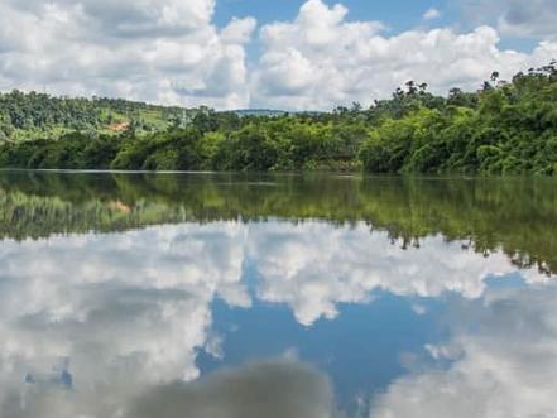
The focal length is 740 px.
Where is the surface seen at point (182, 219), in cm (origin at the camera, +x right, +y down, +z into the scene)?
(-322, 35, 2394)

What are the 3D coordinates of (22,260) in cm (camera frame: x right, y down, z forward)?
(-526, 106, 1441)

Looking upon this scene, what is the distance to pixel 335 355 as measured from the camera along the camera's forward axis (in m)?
8.27

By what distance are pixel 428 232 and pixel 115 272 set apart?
9938 mm

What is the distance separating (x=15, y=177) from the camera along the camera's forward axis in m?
70.8

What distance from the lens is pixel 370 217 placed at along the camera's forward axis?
82.5 feet

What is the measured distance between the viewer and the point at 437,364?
812 centimetres

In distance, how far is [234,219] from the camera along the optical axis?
23974 mm

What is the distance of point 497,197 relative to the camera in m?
37.0

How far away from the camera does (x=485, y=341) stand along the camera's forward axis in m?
9.10

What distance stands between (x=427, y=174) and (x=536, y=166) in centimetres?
946

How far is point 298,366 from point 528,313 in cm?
418

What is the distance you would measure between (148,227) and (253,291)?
9.97m

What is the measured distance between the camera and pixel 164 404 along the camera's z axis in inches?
250

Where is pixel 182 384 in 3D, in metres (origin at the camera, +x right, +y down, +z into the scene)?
(-0.94, 1.70, 6.98)

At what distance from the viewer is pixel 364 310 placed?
10.7 meters
